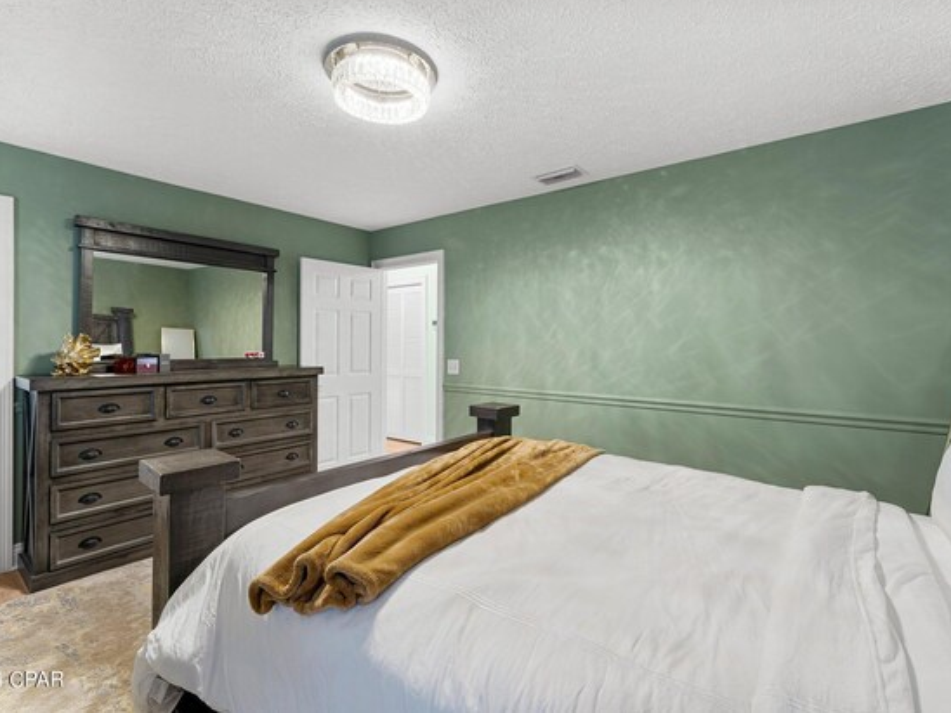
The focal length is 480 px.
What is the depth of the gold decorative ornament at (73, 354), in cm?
277.9
